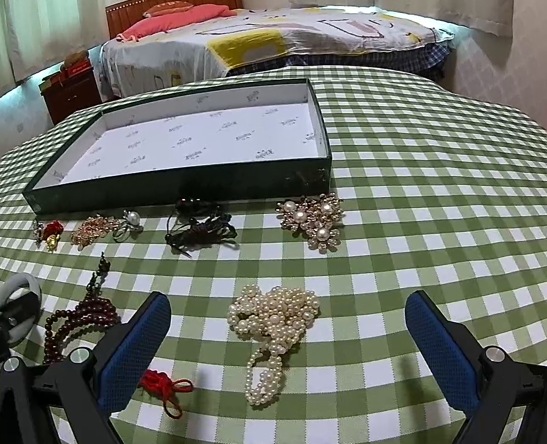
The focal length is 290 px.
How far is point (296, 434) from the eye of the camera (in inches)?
4.18

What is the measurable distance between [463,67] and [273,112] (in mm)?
1585

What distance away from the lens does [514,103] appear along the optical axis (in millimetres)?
1062

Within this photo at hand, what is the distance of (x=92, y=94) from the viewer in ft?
5.656

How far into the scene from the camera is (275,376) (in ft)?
0.402

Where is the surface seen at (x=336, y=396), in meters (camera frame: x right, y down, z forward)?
(0.029, 0.086, 0.119)

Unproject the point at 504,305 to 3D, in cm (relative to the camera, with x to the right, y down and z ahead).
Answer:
(14.8, 5.6, 13.4)

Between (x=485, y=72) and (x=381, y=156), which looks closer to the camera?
(x=381, y=156)

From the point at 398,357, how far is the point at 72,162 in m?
0.420

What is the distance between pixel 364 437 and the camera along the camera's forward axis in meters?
0.100

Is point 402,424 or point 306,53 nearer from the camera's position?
point 402,424

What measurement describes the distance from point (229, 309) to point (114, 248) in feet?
0.386

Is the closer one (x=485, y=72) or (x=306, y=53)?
(x=306, y=53)

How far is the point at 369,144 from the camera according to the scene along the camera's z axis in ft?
0.923

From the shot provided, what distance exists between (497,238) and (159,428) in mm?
261

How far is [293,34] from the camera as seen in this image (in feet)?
2.212

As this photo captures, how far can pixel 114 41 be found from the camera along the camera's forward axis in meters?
1.691

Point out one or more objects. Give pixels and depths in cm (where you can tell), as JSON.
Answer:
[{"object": "round table", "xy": [474, 217], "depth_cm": 19.3}, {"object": "black cord", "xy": [200, 229]}, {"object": "bed", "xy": [270, 36], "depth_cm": 63.8}, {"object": "pearl brooch", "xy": [313, 217], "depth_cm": 19.6}, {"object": "red tassel", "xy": [164, 386], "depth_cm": 12.2}]
